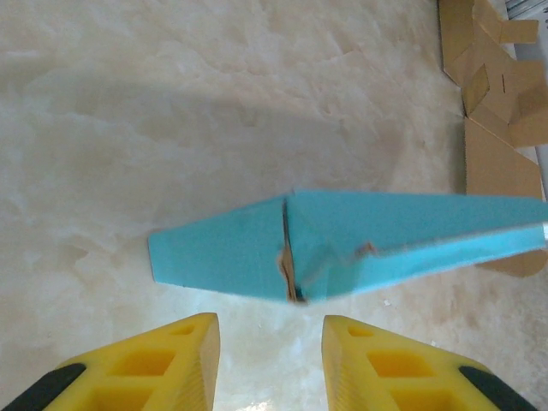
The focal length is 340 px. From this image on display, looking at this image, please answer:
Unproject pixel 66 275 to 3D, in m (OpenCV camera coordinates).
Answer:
(-0.103, 0.034, 0.170)

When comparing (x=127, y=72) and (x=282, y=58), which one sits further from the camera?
(x=282, y=58)

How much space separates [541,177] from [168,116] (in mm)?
725

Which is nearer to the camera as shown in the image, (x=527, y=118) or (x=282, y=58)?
(x=282, y=58)

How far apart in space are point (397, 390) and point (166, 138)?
193mm

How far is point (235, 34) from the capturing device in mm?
259

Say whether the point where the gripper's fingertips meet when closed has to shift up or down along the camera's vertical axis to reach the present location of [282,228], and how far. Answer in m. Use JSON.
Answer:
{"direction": "up", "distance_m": 0.028}

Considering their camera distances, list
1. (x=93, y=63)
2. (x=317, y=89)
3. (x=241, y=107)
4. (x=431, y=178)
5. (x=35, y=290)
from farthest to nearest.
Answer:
(x=431, y=178) → (x=317, y=89) → (x=241, y=107) → (x=93, y=63) → (x=35, y=290)

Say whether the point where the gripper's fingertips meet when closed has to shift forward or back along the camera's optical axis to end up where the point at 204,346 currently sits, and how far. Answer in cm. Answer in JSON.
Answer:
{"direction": "back", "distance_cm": 1.8}

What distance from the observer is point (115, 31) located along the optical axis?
0.674 ft

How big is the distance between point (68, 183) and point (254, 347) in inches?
5.94

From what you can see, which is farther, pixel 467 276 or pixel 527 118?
pixel 527 118

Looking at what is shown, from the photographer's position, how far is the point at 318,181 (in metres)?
0.284

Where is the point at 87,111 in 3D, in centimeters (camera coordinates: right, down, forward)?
(-10.2, -5.5, 18.9)

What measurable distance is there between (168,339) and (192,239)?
0.266 ft

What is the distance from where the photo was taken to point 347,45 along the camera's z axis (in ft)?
1.105

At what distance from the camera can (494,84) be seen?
1.785ft

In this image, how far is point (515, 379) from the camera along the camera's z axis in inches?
16.55

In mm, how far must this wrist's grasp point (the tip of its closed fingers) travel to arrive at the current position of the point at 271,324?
147

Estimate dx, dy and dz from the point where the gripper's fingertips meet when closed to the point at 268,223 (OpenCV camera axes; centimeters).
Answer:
(-0.1, -2.9, 1.5)

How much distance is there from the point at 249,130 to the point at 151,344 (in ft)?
0.654

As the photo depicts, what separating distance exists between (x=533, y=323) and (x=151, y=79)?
585 millimetres

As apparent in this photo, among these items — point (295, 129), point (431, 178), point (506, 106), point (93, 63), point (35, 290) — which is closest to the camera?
point (35, 290)

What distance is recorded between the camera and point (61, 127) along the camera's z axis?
18.0 cm

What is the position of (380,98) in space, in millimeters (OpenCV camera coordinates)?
(119, -116, 354)

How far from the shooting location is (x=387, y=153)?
34.6 cm

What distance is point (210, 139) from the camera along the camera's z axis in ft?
0.758
